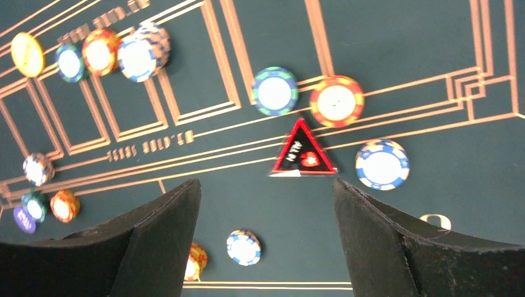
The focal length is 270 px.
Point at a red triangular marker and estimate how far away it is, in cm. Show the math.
Location: (303, 160)
Endpoints: (284, 146), (337, 172)
Span in pixels = √((337 − 284)² + (172 − 146)²) = 59 px
True span ≈ 5.4 cm
Depth = focal length × true span / span in pixels = 270 × 5.4 / 59 = 24.7 cm
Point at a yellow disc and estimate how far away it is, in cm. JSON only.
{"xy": [26, 49], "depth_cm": 31.9}
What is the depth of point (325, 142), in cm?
24.6
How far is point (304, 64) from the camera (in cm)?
23.1
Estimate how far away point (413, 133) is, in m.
0.221
